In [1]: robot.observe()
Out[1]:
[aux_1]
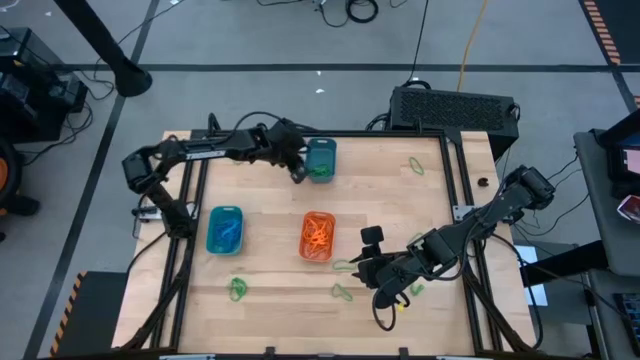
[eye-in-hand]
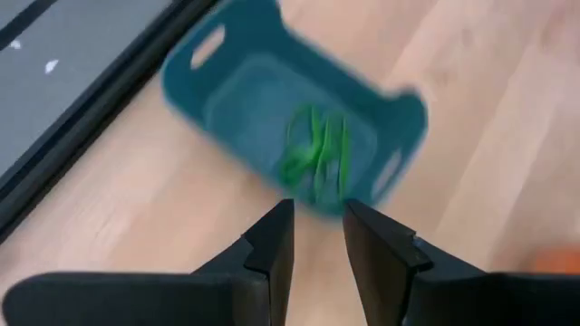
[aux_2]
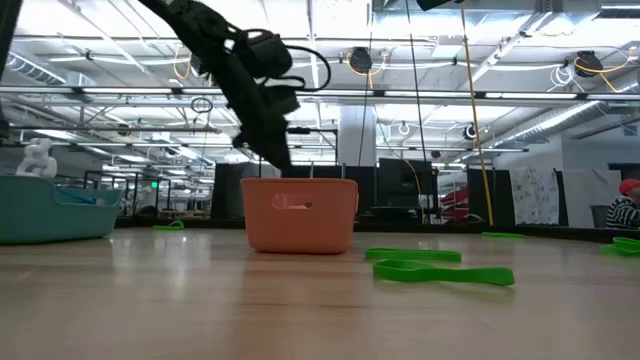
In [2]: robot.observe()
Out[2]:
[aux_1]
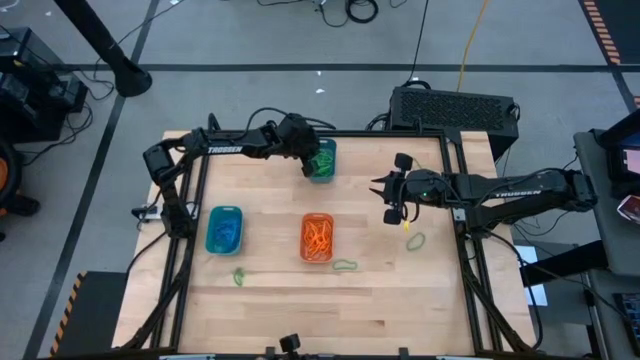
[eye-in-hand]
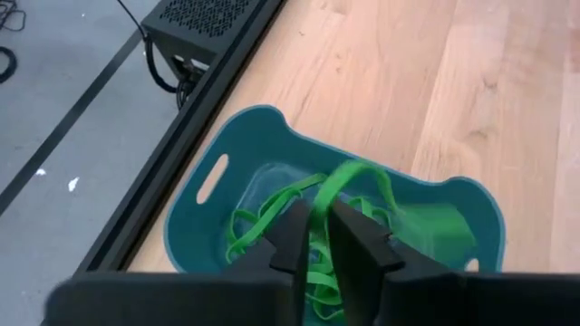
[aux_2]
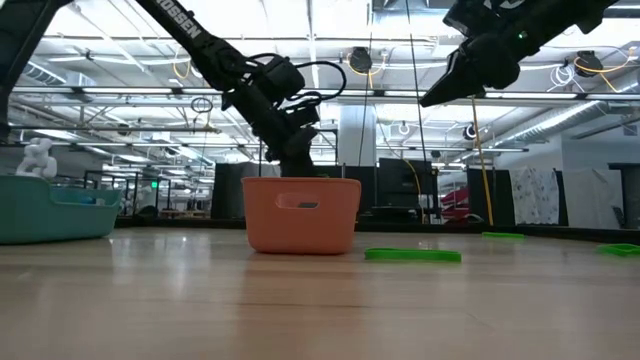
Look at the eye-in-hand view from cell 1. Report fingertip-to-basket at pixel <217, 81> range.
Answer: 0.154m
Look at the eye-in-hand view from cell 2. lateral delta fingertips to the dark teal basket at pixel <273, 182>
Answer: 0.024m to the left
